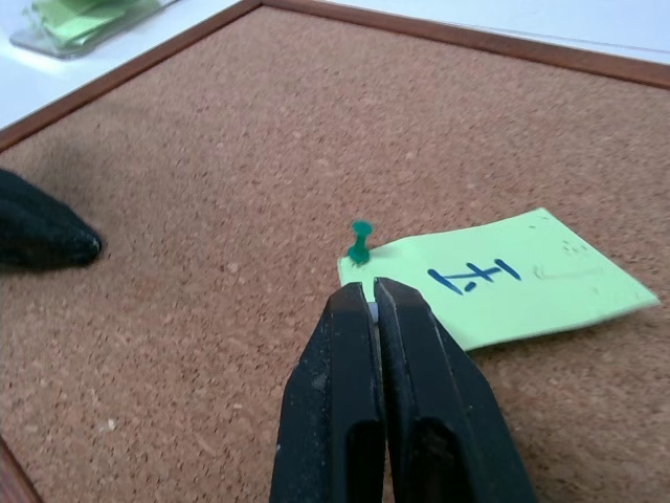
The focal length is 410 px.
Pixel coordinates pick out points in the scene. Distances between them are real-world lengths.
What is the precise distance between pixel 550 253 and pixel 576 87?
111mm

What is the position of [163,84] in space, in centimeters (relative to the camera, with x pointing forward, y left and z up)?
(23.7, 9.6, 9.7)

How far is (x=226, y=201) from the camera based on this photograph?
16.5 cm

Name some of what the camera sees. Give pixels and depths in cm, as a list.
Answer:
- green pushpin (360,242): 13.2 cm

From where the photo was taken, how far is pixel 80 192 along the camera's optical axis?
180 mm

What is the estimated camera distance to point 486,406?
6.2 centimetres

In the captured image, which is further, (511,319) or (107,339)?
(107,339)

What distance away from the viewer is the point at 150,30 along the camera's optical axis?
0.320 metres

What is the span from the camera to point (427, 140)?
0.175m

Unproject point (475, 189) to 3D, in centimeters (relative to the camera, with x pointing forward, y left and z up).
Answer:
(15.4, -5.5, 2.4)

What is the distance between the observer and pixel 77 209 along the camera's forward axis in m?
0.173

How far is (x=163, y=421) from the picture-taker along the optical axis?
0.111 m

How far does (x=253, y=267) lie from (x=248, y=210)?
0.095 feet

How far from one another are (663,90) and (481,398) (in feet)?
0.646

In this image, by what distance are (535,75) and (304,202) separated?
5.35 inches

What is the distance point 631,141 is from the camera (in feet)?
0.533

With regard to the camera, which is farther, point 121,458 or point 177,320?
point 177,320

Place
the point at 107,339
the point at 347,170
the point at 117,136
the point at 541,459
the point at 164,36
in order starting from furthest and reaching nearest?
the point at 164,36 → the point at 117,136 → the point at 347,170 → the point at 107,339 → the point at 541,459
